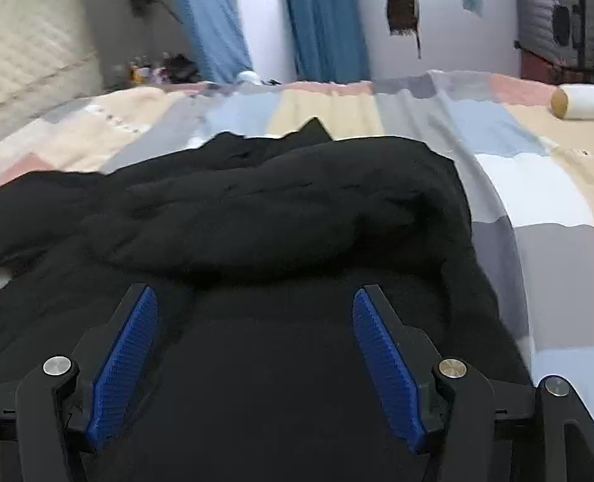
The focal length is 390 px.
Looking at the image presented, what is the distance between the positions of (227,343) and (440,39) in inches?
87.79

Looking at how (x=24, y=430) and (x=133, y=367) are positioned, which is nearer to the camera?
(x=24, y=430)

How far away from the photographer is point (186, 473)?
20.0 cm

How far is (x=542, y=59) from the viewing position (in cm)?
150.7

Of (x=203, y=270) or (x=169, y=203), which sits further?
(x=169, y=203)

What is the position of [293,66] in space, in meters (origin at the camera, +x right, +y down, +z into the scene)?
(-0.003, -0.993, 2.039)

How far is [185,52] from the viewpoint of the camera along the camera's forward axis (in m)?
1.403

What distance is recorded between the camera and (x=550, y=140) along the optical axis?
545mm

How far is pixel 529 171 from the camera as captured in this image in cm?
49.3

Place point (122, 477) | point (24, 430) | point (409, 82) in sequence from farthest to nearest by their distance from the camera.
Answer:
point (409, 82), point (122, 477), point (24, 430)

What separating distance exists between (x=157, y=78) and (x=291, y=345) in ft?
4.302

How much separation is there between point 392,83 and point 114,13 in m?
1.106

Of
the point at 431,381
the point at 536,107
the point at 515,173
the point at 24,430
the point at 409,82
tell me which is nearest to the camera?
the point at 24,430

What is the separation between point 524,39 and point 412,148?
2.011m

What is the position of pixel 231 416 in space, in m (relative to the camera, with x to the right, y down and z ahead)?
(-0.041, 0.120, 0.238)

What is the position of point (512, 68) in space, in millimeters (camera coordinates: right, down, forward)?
(1344, -972, 1892)

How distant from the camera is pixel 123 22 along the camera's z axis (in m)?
1.225

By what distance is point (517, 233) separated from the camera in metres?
0.398

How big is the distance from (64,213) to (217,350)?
33.9 cm

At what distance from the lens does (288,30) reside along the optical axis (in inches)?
74.32

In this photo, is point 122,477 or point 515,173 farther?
point 515,173

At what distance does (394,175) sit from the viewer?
12.70 inches

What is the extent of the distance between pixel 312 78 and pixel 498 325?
6.836 feet
